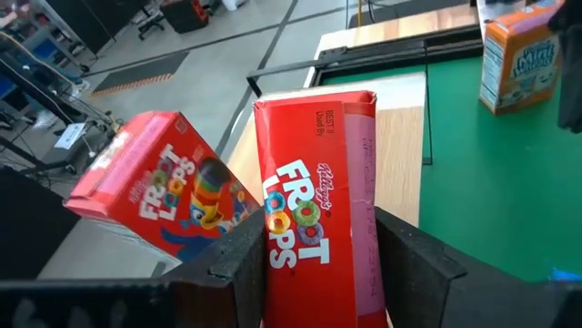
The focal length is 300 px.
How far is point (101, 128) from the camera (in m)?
2.854
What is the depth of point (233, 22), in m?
3.412
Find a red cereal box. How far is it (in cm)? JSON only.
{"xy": [313, 182], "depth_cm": 8.2}
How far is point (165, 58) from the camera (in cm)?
350.1
